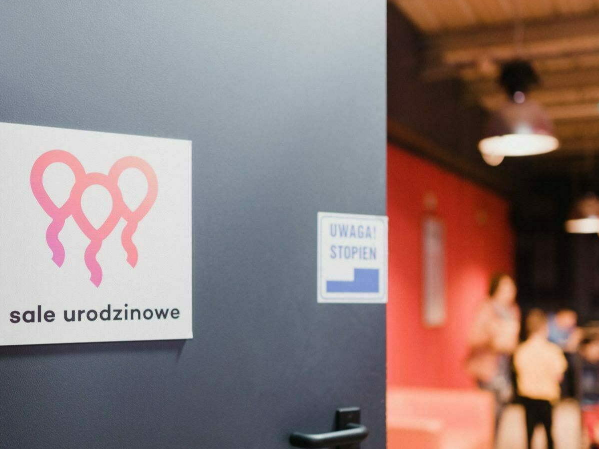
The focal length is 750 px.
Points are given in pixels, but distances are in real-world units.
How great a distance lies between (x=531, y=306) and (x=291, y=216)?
10851 mm

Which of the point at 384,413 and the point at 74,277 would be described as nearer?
the point at 74,277

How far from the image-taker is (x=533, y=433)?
596 cm

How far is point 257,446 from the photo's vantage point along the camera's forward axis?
59.8 inches

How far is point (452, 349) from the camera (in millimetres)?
8015

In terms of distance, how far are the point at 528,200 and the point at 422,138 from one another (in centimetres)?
596

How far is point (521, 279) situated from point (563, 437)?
5024 millimetres

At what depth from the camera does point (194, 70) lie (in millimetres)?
1487

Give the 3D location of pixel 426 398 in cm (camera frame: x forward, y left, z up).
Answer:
(564, -96, -131)

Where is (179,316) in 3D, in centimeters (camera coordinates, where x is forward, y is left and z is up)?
(142, 23, -18)

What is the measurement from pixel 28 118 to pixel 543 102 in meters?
7.71

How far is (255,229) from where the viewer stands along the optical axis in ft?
5.05

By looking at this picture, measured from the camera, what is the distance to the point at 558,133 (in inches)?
405

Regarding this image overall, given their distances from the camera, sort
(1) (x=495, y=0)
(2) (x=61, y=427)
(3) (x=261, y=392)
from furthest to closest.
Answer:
(1) (x=495, y=0), (3) (x=261, y=392), (2) (x=61, y=427)

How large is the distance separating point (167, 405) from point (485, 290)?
28.3 ft

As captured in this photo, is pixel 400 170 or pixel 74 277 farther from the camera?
pixel 400 170

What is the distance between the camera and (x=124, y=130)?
1.39 m

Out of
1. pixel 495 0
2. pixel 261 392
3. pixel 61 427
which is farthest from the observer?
pixel 495 0

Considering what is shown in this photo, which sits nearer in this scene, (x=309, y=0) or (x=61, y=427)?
(x=61, y=427)

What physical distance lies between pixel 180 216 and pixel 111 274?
0.18m

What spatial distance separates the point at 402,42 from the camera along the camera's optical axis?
19.6 ft

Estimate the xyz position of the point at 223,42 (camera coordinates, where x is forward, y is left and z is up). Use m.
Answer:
(1.53, 0.15, 0.37)

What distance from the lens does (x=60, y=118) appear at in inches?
52.1
